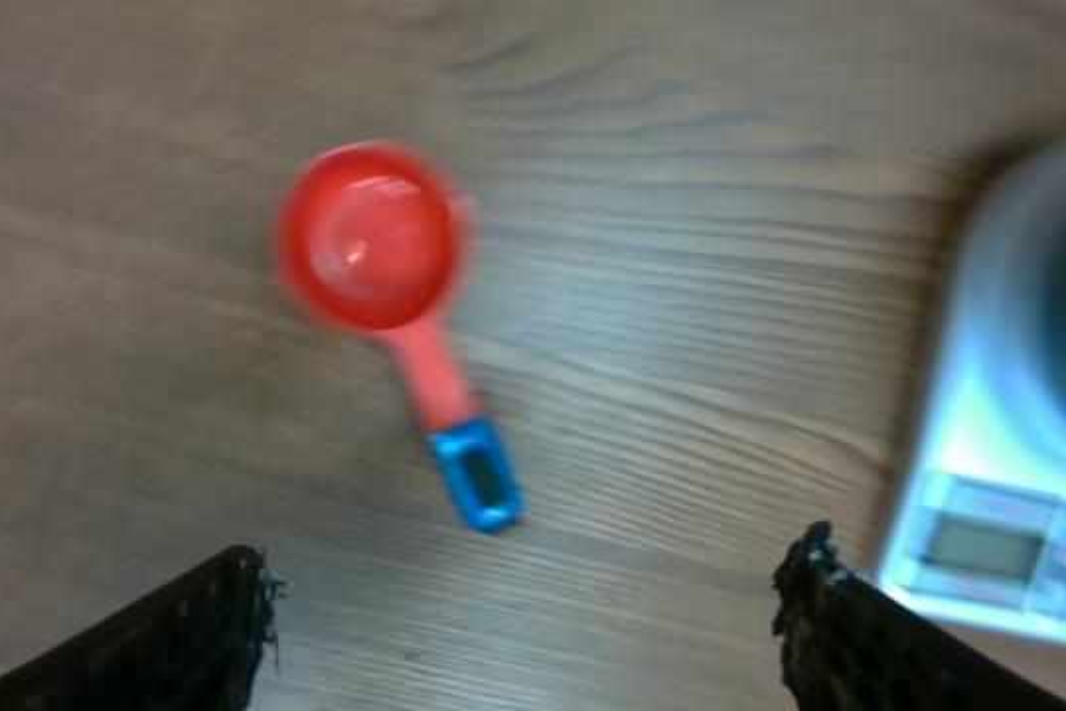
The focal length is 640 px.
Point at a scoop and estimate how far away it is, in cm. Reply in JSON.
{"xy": [376, 214], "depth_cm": 24.0}
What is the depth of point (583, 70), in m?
0.26
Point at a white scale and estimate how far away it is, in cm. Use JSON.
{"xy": [1025, 510], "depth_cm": 27.8}
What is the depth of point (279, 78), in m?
0.25
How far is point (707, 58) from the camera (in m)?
0.27
